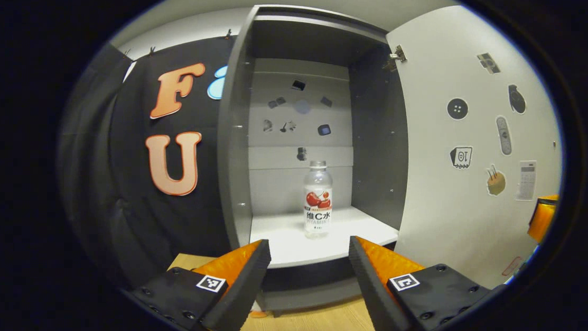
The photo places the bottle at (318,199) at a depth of 34 centimetres.
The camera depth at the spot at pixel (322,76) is 56 centimetres.
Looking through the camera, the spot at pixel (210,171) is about 66 centimetres away.
